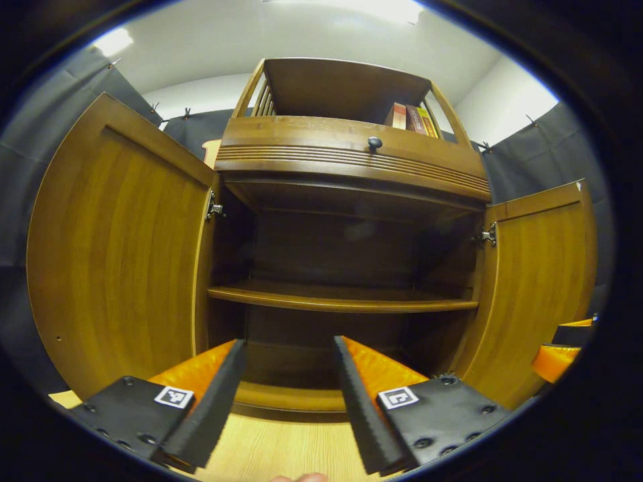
The Euclidean distance from the dark knob at (374, 142) to the wooden shoe cabinet at (350, 167) measures 3.0 inches.
Seen from the camera, the wooden shoe cabinet at (350, 167) lies at a depth of 13.9 inches.
The straight-line distance between the point at (175, 232) and the point at (216, 268) is 6.0 inches.
Relative to the camera, the point at (148, 294) sits at a depth of 7.7 inches.
From the lens, the dark knob at (374, 142) is about 13.6 inches away.
The camera sees the point at (216, 252) at a depth of 15.0 inches.
Seen from the camera, the point at (216, 268) lies at a depth of 15.2 inches.
